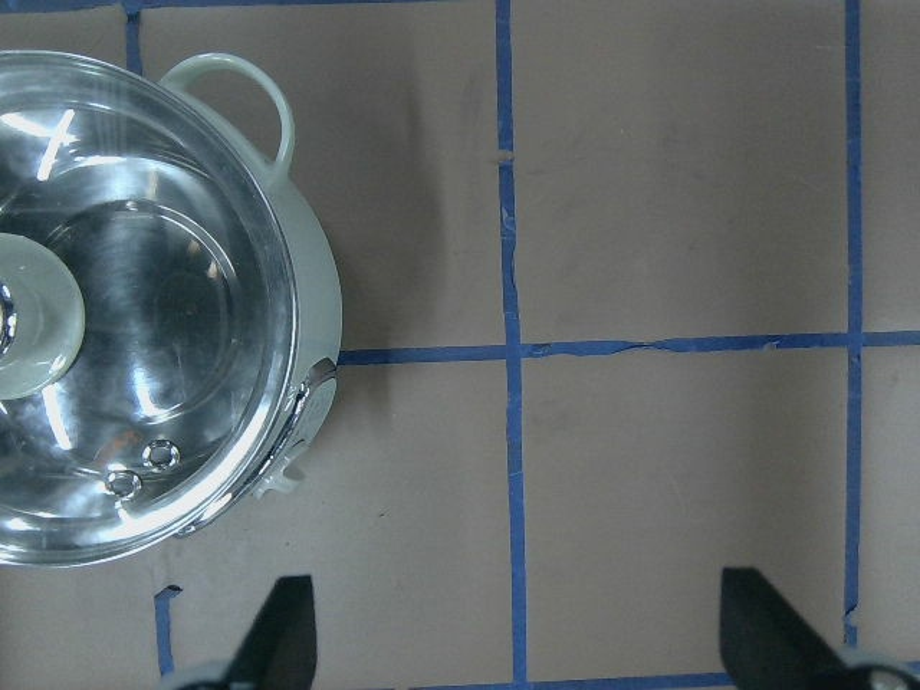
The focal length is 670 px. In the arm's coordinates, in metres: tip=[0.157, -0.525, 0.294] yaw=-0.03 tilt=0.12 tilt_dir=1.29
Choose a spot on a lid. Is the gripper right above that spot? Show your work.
Lid: pixel (120, 180)
Where the gripper would land: (470, 430)
Offset right in the picture ≈ -0.205 m
Offset up in the picture ≈ 0.159 m
Picture right, in the arm's axes = (cos(yaw), sin(yaw)) = (cos(-0.03), sin(-0.03)) = (1.000, -0.030)
Picture up, in the arm's axes = (-sin(yaw), cos(yaw)) = (0.030, 1.000)
Move = offset right × picture right + offset up × picture up = -0.205 × (1.000, -0.030) + 0.159 × (0.030, 1.000) = (-0.200, 0.165) m
Goal = tip + move = (0.157, -0.525) + (-0.200, 0.165) = (-0.043, -0.360) m
Distance to move = √((-0.200)² + 0.165²) = 0.259 m
Lined up (within 0.02 m)? 0.259 ≥ 0.02, so no
